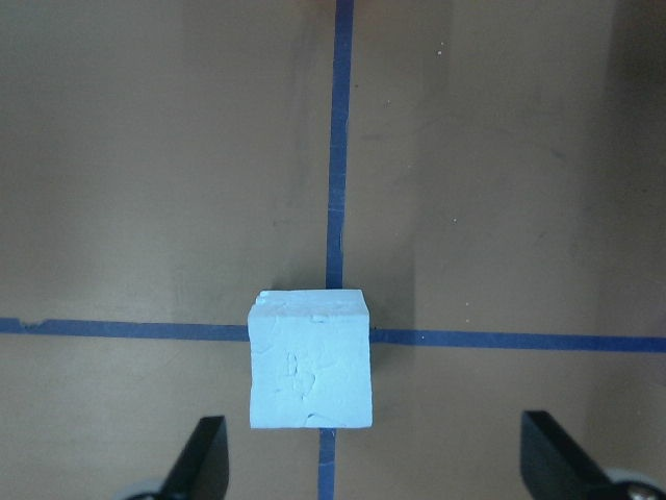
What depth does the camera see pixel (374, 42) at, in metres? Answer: 0.273 metres
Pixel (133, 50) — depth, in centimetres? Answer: 27.1 centimetres
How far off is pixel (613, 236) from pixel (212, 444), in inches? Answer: 10.4 inches
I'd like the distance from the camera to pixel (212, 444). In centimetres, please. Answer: 13.0 centimetres
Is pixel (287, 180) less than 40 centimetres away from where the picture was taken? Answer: yep
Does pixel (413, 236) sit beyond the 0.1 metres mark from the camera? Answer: yep
